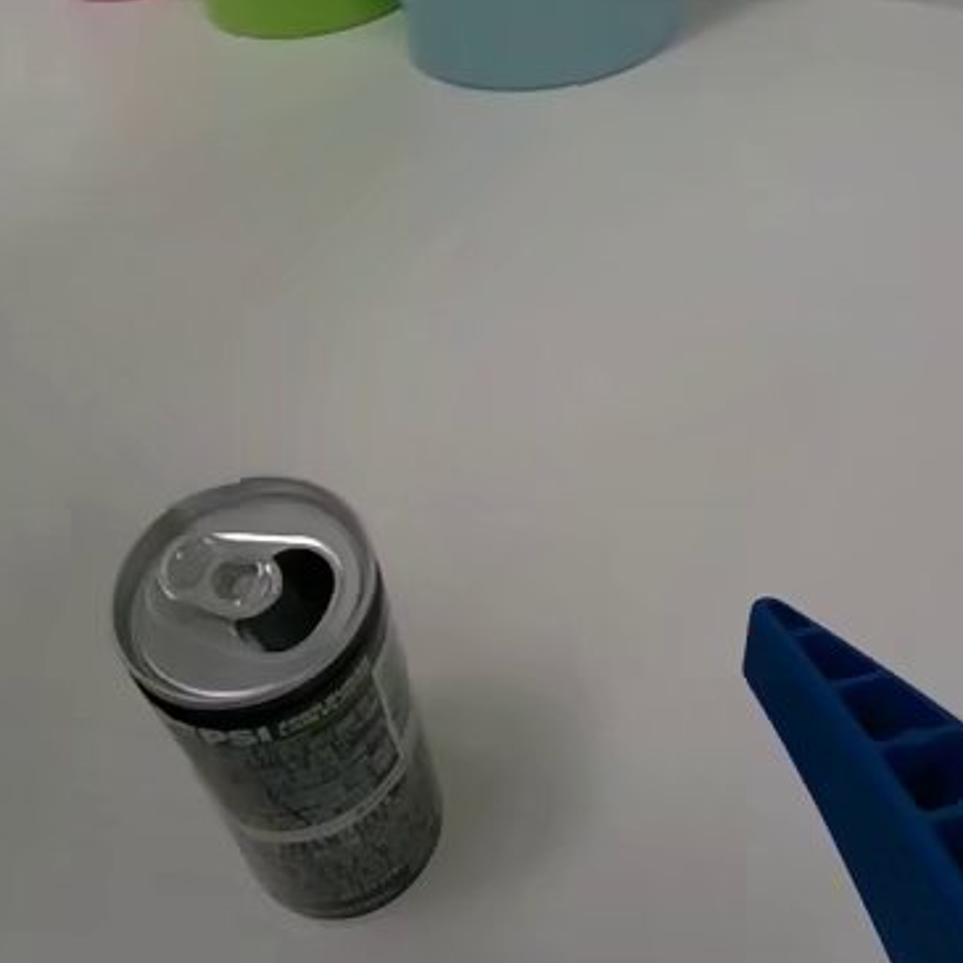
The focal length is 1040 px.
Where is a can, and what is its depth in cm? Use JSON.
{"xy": [283, 697], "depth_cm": 18.1}
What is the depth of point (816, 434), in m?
0.328
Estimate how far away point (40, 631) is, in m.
0.323
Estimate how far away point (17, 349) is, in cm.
43.6
